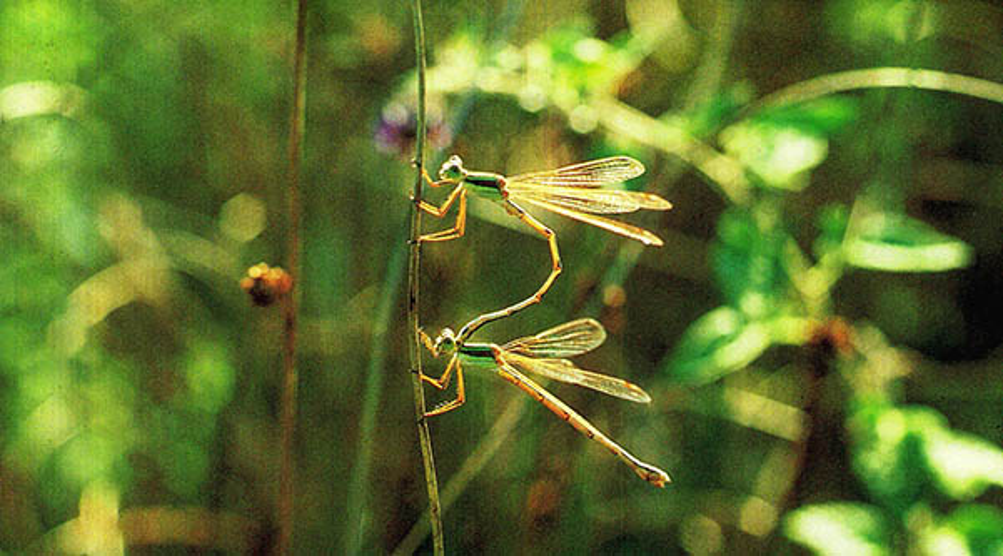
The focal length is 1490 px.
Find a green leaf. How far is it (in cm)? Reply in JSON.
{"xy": [903, 246], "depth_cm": 24.3}
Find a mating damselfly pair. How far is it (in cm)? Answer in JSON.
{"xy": [558, 339], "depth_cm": 19.9}
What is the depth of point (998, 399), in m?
0.327
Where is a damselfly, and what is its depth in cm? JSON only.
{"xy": [546, 196], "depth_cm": 20.0}
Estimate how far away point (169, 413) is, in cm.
33.0
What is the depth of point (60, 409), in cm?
29.1
